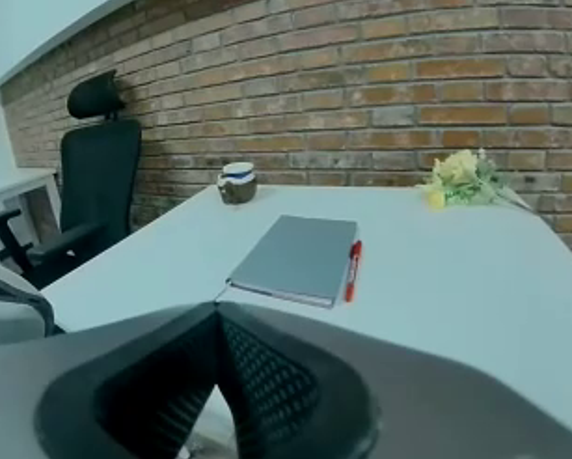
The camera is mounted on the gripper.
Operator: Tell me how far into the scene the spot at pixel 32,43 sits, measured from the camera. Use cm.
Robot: 82.2 centimeters
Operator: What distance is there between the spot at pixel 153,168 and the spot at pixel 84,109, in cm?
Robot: 39.9 centimeters
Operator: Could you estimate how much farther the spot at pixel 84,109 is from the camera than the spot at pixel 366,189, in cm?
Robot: 19.5 centimeters
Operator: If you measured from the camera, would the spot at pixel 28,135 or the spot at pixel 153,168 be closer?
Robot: The spot at pixel 153,168
